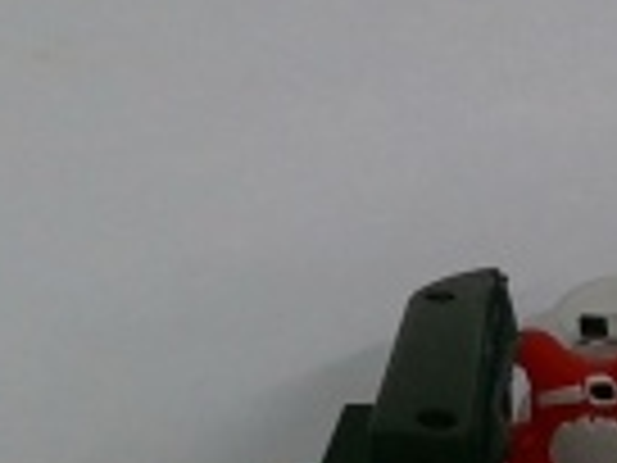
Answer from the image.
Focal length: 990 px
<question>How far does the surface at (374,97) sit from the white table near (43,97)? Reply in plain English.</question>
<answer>Close to 4.7 cm.</answer>
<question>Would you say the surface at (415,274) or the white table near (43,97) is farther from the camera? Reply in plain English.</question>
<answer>The white table near (43,97) is the farther one.</answer>
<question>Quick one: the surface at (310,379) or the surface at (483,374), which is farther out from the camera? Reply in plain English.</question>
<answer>The surface at (310,379) is the farther one.</answer>
